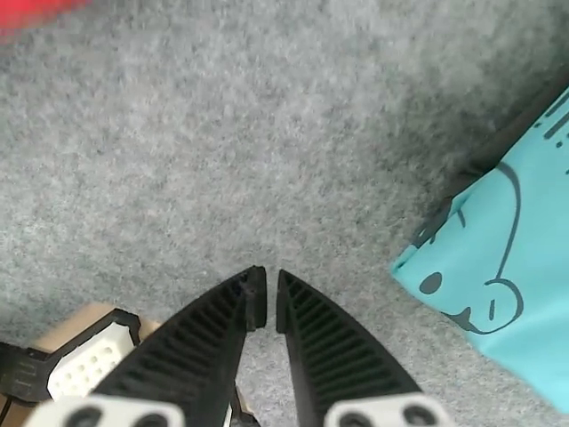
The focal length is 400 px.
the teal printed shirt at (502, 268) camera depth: 18 centimeters
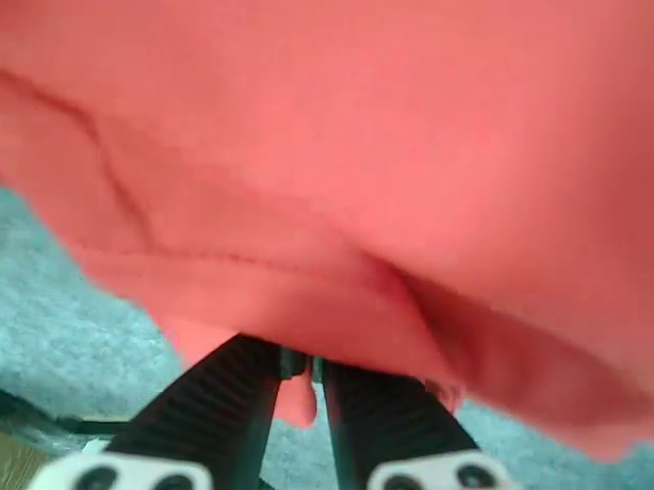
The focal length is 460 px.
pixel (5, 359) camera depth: 18 centimeters
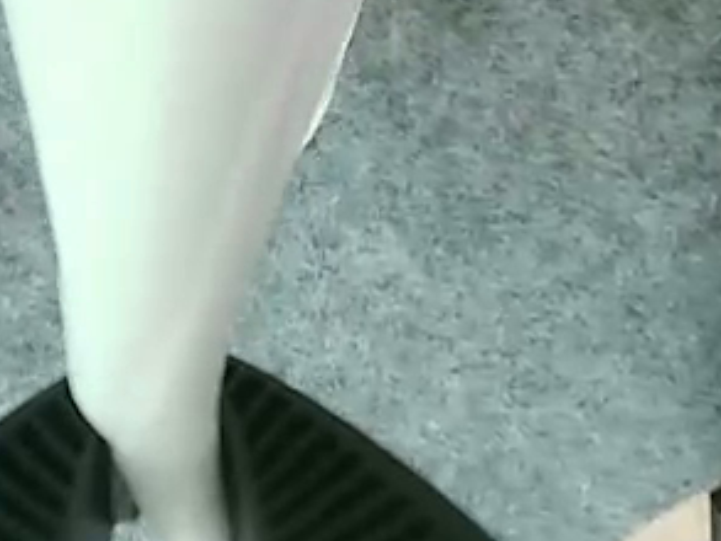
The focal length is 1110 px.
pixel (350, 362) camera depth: 22 centimeters
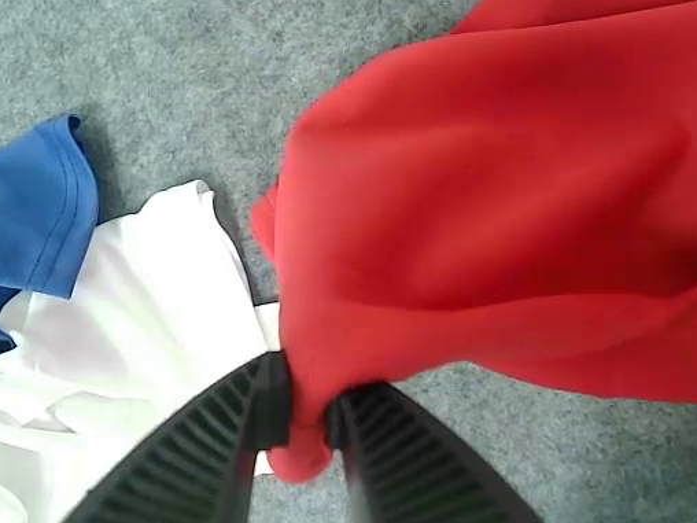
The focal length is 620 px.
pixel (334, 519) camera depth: 28 centimeters
